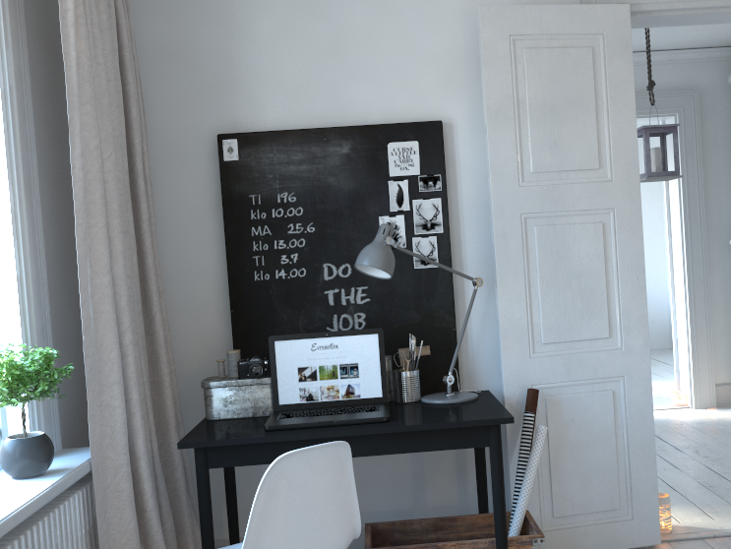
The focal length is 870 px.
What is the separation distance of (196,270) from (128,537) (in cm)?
120

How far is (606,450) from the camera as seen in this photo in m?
3.66

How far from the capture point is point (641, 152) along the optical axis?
17.0 feet

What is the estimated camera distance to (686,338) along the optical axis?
679 centimetres

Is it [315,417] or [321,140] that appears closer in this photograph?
[315,417]

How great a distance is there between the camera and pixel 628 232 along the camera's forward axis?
3.67 metres

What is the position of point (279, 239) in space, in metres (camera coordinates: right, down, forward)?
(-0.36, -0.15, 3.71)

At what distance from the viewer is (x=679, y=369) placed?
7.05 meters

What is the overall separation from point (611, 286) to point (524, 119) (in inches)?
31.4

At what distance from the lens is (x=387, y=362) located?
3547 mm

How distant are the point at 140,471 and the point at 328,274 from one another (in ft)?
3.71

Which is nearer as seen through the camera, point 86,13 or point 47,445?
point 47,445

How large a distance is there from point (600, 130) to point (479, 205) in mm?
599

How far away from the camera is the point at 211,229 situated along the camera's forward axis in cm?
377

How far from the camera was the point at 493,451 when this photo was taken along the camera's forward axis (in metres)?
3.04

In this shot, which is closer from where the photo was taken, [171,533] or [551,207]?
[171,533]

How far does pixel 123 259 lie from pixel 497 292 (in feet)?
4.86

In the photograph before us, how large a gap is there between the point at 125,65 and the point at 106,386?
50.7 inches

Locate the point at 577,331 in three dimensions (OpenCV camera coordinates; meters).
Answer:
(0.89, 0.24, 3.64)

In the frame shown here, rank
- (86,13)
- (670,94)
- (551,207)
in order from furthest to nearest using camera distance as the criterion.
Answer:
(670,94)
(551,207)
(86,13)

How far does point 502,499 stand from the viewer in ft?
9.97

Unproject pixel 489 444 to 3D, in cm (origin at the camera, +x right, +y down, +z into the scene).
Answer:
(44, 60, 305)

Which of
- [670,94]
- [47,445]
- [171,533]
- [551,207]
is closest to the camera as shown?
[47,445]
